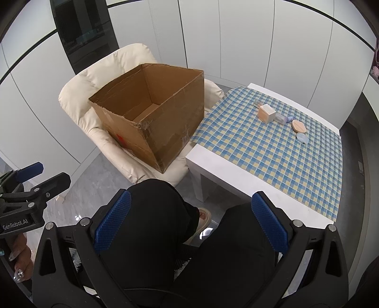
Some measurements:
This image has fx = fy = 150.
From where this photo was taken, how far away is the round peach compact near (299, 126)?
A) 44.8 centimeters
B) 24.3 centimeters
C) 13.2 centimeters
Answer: A
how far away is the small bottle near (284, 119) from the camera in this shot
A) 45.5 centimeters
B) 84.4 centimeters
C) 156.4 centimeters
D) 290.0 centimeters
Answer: A
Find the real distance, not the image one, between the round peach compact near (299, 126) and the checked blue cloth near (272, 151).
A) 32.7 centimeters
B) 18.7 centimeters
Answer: B
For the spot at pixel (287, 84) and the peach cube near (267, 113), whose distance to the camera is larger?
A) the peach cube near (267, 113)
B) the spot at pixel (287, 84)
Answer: B
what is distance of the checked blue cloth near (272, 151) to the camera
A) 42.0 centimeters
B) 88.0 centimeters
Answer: A
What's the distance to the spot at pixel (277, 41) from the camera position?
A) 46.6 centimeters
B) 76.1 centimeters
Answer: B
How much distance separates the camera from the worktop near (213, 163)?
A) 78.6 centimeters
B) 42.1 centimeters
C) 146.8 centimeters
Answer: B
